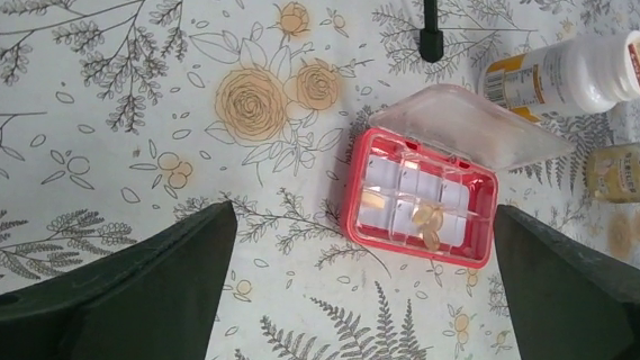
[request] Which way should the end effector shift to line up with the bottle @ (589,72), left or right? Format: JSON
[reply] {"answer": "right"}
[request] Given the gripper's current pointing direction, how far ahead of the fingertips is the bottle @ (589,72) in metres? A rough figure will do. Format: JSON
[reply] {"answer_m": 0.14}
